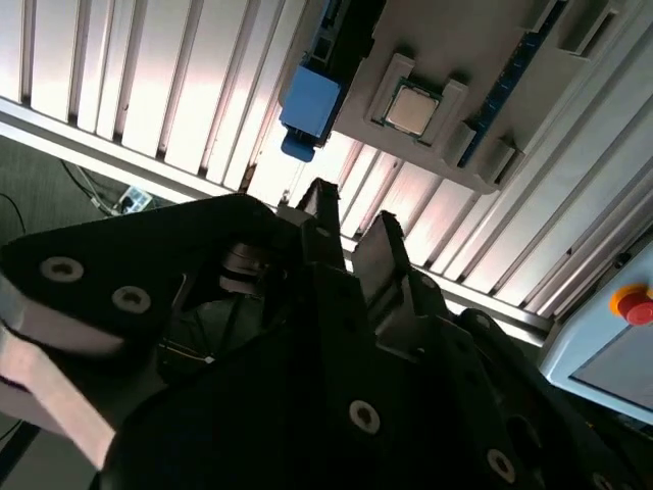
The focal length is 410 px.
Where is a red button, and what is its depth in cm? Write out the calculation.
Location: (636, 306)
Edge pixels: (635, 293), (635, 325)
Apparent span = 325 - 293 = 32 px
Physical span ≈ 2.9 cm
Depth = focal length · physical span / apparent span = 410 · 2.9 / 32 = 37.2 cm
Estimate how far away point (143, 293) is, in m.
0.07
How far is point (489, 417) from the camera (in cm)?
7.5
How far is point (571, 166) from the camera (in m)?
0.36
